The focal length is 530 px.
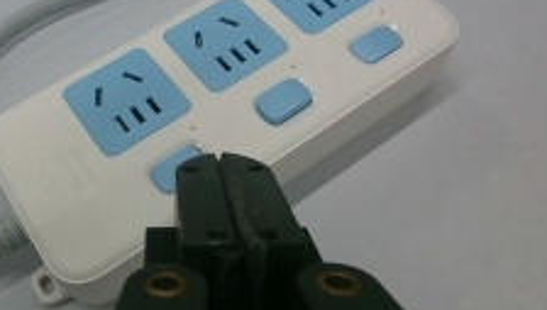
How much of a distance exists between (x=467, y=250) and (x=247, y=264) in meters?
0.136

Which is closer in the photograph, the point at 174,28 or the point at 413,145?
the point at 174,28

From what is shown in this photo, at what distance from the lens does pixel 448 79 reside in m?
0.231

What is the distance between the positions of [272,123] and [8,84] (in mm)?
118

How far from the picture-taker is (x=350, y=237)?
193 mm

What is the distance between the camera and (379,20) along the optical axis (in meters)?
0.203

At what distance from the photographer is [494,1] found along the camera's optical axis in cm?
25.6

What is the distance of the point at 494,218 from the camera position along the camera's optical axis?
0.202 metres

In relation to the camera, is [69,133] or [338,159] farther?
[338,159]

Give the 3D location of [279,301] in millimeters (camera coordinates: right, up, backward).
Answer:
(1, -22, -80)

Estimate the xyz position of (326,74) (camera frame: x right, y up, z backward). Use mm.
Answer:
(17, 28, -189)

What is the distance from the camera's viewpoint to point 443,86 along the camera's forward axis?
229 millimetres

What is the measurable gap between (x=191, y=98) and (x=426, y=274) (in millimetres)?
99

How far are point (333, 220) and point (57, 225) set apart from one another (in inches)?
3.78

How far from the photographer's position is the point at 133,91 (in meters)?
0.178

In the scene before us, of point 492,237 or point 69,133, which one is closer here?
point 69,133

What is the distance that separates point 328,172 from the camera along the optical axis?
0.670 feet

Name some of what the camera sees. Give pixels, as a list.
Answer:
- blue switch [172,167]
